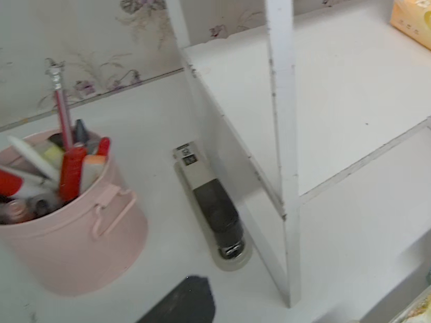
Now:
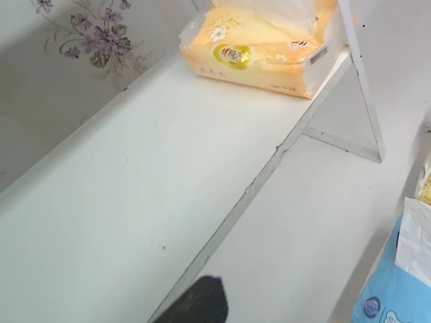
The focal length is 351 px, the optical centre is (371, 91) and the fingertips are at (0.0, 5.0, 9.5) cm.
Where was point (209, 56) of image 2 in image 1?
[419, 15]
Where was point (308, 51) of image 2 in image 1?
out of view
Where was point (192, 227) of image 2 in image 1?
[384, 122]
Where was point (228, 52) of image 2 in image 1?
out of view
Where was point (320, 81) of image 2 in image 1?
out of view
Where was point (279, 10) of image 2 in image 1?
out of view
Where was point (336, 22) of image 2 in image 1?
out of view
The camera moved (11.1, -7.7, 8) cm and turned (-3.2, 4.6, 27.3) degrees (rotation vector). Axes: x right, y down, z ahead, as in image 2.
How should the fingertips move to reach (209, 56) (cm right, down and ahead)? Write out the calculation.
In image 1: (419, 15)
Lens distortion: small
With the camera's turn undone = (419, 15) rotated by (3.2, -4.6, -27.3) degrees = (347, -12)
Shift in x = 347 − 209 = 138 px
Pixels from centre = 347 − 371 = -24 px
Depth = (focal length × move right − pixels from centre × move ahead) ÷ shift = (351 × 11.1 − (-24) × 8) ÷ 138 = (3896.1 − (-192)) ÷ 138 = 4088.1 ÷ 138 = 29.6 cm
Right of the camera ≈ -13.6 cm
Down from the camera ≈ -2.7 cm
From the fingertips = (right, down, depth) − fingertips = (-13.6, -2.7, 29.6) − (0.0, 5.0, 9.5) = (-13.6, -7.7, 20.1) cm
Between the fingers? no
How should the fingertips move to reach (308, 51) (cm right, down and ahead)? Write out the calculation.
In image 1: out of view, so can't triangulate
Estimated depth ≈ 27.0 cm
Right of the camera ≈ -4.8 cm
Down from the camera ≈ -2.9 cm
From the fingertips = (right, down, depth) − fingertips = (-4.8, -2.9, 27.0) − (0.0, 5.0, 9.5) = (-4.8, -7.9, 17.5) cm
Between the fingers? no
